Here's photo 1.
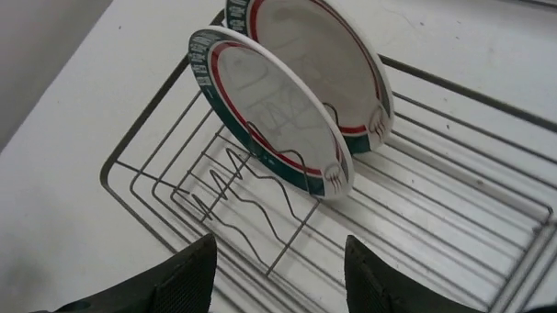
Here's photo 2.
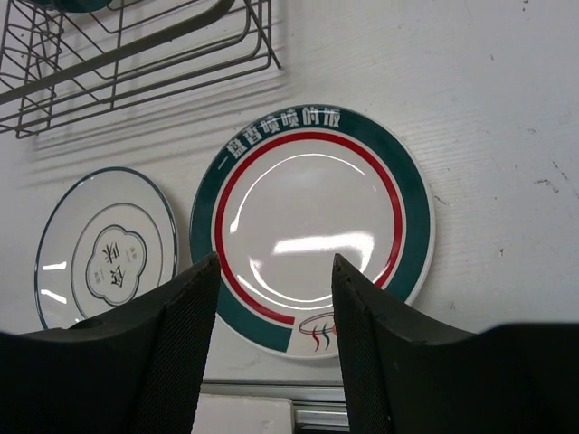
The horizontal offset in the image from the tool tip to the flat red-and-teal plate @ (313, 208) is 2.5 cm to the right.
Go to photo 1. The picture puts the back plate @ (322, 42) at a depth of 32.0 cm.
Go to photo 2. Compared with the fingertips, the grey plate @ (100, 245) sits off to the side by 20.3 cm to the left.
